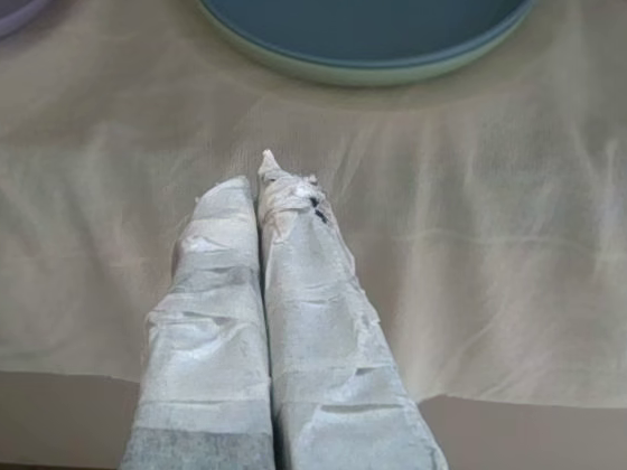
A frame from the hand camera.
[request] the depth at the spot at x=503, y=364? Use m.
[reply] 0.454 metres
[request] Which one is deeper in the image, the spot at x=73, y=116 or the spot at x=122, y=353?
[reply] the spot at x=122, y=353
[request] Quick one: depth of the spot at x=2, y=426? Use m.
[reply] 0.567 metres
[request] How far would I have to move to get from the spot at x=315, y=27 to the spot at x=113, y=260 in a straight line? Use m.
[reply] 0.167 metres
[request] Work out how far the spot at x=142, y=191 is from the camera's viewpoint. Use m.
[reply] 0.364 metres
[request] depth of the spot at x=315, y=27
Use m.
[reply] 0.395 metres
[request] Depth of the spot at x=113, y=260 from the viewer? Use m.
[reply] 0.384 metres
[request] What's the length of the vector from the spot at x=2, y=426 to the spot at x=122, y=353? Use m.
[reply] 0.199 metres
